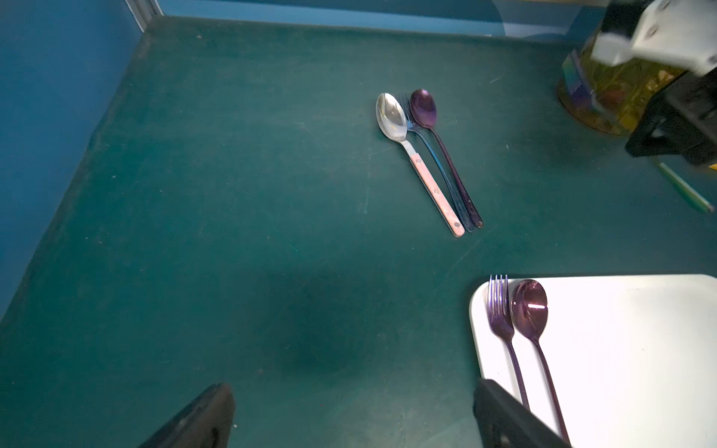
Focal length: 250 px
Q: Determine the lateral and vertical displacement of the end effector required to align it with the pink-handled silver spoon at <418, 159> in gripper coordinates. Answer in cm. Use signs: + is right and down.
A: [+8.1, -2.9]
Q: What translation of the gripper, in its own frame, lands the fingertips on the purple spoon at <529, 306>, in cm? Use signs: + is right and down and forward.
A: [+17.0, +7.6, +12.6]
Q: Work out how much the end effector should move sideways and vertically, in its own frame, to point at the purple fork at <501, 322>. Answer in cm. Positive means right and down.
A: [+14.5, +9.2]
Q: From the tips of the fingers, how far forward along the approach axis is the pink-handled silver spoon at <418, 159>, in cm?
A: 26.2
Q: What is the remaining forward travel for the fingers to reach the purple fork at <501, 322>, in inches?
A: 4.8
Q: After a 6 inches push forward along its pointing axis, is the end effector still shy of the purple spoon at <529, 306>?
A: No
